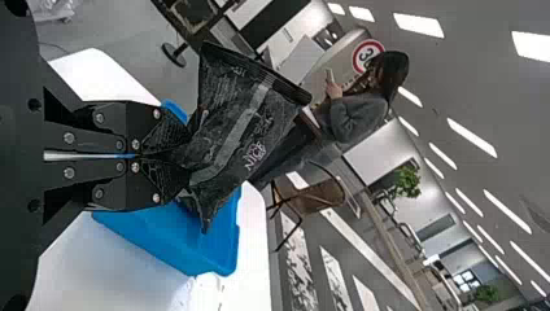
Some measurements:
### How far does the spot at pixel [122, 40] lie from the point of view of this shot (metres)? Number only.
2.50

### Need the closer of the spot at pixel [173, 55] and the spot at pixel [514, 198] to the camera.
spot at pixel [173, 55]

### What's the z-distance of the spot at pixel [446, 25] from the camera (metres)? Number only.
3.34

### From the camera's point of view, which is nearer: the spot at pixel [420, 150] or the spot at pixel [444, 86]?
spot at pixel [444, 86]

### How far off is the spot at pixel [306, 239] from whoever took this picture (metres)? Number only.
3.11

